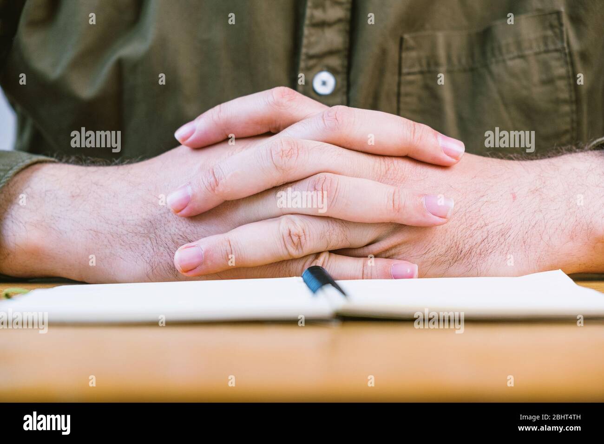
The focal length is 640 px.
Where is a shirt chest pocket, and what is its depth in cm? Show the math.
Location: (491, 83)
Opposite edges: (398, 80), (573, 86)
Size in the image = √((573 - 398)² + (86 - 80)²) = 175 px
Physical size ≈ 10.8 cm
Distance = focal length × physical size / size in the image = 640 × 10.8 / 175 = 39.5 cm
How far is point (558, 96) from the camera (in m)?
0.387
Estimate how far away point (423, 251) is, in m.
0.308
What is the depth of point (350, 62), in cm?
40.0
